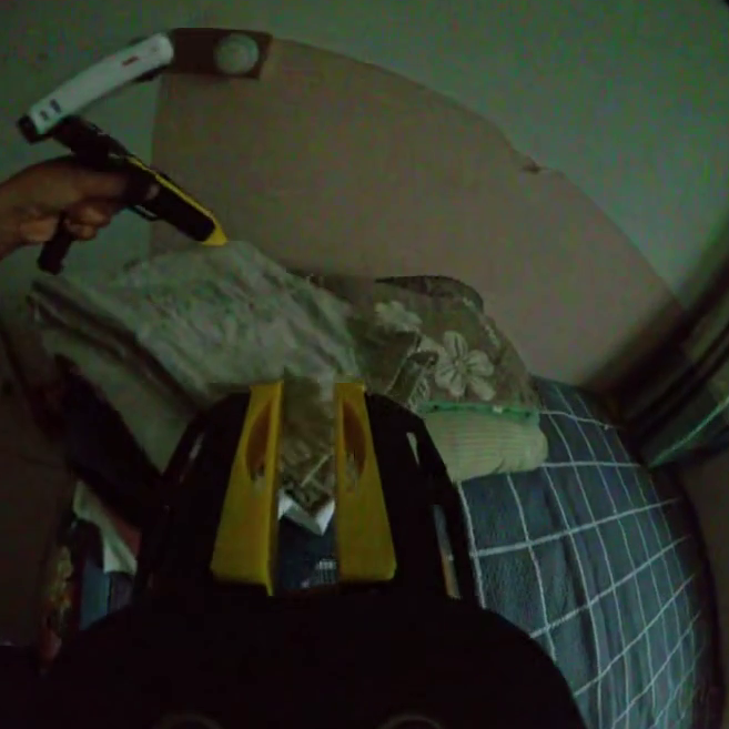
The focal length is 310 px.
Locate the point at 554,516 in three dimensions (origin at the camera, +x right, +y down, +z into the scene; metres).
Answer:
(0.344, 0.256, 0.459)

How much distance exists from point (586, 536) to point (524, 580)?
0.216m

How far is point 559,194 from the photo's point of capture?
0.540 meters

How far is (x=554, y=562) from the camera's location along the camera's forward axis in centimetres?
38.9

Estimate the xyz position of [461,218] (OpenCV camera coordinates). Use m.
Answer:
(0.198, -0.292, 0.581)

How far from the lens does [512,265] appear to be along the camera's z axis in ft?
2.181

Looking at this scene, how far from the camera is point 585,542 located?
44.1 cm

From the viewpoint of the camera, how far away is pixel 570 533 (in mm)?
444

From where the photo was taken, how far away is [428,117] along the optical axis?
0.433m

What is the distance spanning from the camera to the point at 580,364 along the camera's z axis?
93.2 centimetres

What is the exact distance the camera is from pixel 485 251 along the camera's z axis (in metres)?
0.641

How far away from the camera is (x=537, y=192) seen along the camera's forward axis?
53.6 centimetres

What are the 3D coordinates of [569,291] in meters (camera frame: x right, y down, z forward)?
(0.542, -0.196, 0.725)
